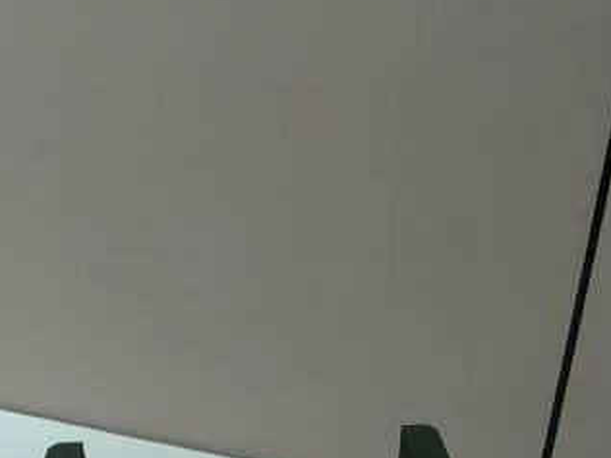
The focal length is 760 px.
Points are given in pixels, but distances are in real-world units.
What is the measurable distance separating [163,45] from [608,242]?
0.226 metres

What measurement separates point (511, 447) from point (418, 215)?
0.135m

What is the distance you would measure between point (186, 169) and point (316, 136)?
70 millimetres

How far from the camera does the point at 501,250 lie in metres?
0.369

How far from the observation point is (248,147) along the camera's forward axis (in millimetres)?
377

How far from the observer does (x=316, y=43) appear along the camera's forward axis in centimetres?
35.3

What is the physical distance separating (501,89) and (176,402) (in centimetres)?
24.8

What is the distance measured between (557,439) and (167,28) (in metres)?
0.283

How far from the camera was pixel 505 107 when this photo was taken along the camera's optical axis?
1.136 feet

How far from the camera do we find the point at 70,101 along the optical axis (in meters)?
0.388

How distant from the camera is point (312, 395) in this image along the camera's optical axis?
1.374 ft

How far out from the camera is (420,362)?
39.9 cm

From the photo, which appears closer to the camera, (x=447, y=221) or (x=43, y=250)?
(x=447, y=221)

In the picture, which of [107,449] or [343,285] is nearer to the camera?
[343,285]

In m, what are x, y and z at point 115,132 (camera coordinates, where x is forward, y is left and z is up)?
(0.389, 0.099, 0.050)

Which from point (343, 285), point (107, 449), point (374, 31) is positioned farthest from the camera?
point (107, 449)

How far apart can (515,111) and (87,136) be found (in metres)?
0.211

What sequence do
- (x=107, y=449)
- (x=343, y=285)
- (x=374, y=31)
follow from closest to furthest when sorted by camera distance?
(x=374, y=31), (x=343, y=285), (x=107, y=449)

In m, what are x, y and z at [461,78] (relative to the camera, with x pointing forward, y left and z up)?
(0.346, -0.068, 0.067)

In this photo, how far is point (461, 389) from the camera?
400 millimetres

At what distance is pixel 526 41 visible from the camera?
1.100 feet

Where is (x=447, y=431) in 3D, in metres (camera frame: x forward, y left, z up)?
(0.410, -0.074, -0.107)
